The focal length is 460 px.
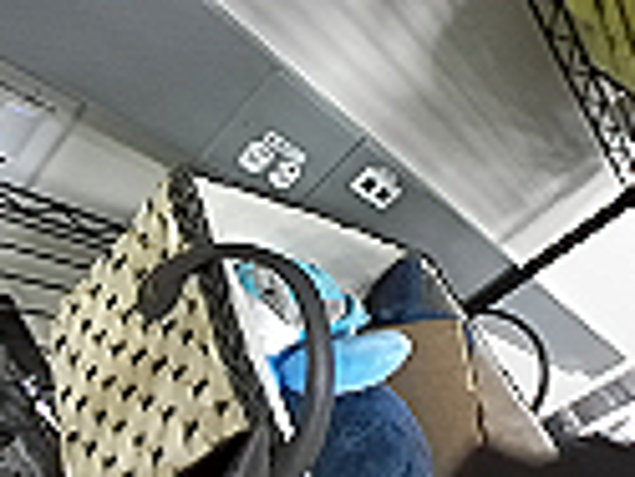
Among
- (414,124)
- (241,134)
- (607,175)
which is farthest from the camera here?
(607,175)

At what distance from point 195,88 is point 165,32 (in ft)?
0.16

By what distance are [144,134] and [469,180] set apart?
0.43 metres

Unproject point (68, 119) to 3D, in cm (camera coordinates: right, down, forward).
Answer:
(-22.9, -11.0, 42.4)

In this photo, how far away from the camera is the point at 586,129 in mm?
646

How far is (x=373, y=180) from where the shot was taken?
0.53 meters

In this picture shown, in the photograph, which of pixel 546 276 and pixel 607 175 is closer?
pixel 607 175

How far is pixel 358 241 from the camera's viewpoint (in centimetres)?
45.2

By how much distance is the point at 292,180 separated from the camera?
1.631 ft

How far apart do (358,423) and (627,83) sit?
1.336 ft

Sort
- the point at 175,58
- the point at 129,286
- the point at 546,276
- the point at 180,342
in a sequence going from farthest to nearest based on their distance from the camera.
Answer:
the point at 546,276 > the point at 175,58 > the point at 129,286 > the point at 180,342

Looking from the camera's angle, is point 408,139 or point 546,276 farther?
point 546,276

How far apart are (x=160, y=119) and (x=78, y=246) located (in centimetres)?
21.7

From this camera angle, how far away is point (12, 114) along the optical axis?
403 mm

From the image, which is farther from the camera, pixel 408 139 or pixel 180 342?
pixel 408 139

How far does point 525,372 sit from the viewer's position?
1.31 metres

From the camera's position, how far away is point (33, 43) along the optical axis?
1.100 ft

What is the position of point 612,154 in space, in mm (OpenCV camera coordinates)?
(406, -116, 622)

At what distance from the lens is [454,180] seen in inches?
25.25

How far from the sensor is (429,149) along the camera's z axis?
1.932ft

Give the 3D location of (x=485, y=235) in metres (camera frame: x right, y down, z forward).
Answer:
(0.256, -0.004, 0.691)

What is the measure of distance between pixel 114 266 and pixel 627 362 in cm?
171.9

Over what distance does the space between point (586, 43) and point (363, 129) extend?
0.803 feet
